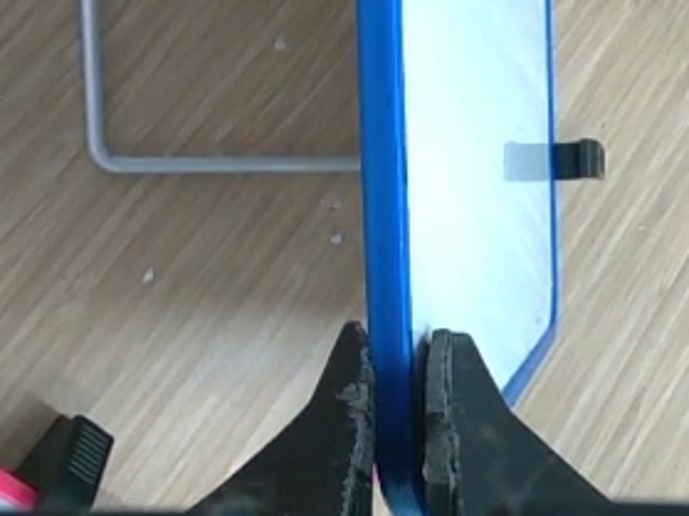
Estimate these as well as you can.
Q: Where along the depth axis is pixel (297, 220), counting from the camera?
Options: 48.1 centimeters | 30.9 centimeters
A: 30.9 centimeters
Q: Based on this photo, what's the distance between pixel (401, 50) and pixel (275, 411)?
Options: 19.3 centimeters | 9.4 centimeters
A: 19.3 centimeters
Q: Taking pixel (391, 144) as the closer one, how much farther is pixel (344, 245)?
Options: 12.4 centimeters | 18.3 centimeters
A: 18.3 centimeters
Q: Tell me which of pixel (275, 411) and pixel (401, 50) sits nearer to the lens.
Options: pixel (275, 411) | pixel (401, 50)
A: pixel (401, 50)
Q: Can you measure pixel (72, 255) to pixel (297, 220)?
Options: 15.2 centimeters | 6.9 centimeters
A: 6.9 centimeters
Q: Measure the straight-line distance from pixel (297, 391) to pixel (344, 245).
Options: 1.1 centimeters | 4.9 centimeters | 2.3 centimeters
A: 4.9 centimeters
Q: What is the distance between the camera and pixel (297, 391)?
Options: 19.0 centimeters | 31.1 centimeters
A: 31.1 centimeters
